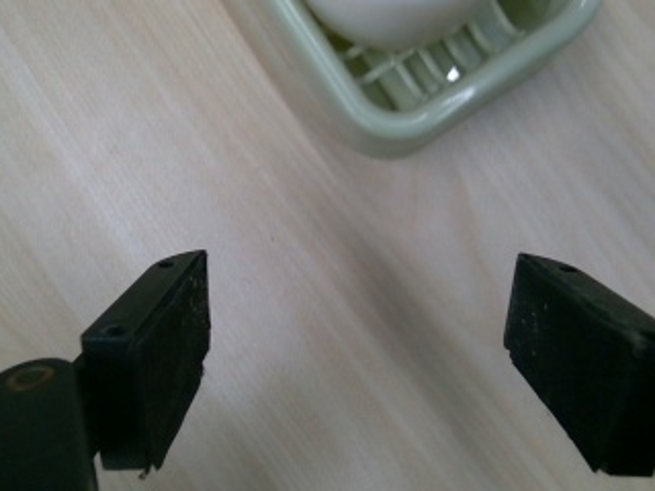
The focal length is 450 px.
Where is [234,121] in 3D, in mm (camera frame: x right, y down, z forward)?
(-34, -46, 163)

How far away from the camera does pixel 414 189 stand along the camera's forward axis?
16.2 centimetres

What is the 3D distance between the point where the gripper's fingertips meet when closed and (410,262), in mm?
58

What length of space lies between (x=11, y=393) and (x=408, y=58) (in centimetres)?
14.5

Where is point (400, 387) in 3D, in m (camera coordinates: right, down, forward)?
(0.027, 0.054, 0.169)

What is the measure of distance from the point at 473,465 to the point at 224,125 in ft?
0.523

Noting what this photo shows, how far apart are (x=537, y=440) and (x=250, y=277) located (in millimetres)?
125

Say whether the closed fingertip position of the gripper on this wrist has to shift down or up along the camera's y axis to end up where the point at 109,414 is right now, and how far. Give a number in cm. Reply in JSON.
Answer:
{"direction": "down", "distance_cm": 1.9}

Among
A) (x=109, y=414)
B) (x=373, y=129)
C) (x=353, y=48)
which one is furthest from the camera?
(x=353, y=48)

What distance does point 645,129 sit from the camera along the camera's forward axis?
15.8 cm

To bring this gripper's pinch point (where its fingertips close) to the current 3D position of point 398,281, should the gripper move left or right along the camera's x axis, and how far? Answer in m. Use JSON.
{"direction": "right", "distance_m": 0.021}

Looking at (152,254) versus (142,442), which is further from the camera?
(152,254)

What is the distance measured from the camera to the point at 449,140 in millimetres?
160

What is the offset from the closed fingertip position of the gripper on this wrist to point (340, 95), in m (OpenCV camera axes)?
(-0.002, -0.051, 0.018)

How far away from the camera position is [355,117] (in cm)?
13.1

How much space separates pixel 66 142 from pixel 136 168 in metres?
0.029

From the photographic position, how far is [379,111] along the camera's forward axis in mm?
131

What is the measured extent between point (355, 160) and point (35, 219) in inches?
4.94

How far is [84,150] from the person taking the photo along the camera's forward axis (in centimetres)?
16.6

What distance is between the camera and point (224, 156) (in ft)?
0.539

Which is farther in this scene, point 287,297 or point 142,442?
point 287,297

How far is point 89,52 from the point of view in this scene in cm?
16.3

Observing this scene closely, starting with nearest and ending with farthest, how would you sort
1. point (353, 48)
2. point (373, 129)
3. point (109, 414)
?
point (109, 414) → point (373, 129) → point (353, 48)

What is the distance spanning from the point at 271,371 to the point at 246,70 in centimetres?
11.3

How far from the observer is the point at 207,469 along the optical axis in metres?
0.175

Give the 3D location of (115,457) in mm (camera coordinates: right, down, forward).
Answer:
(-33, 33, 69)

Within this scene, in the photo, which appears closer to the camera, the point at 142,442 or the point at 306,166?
the point at 142,442
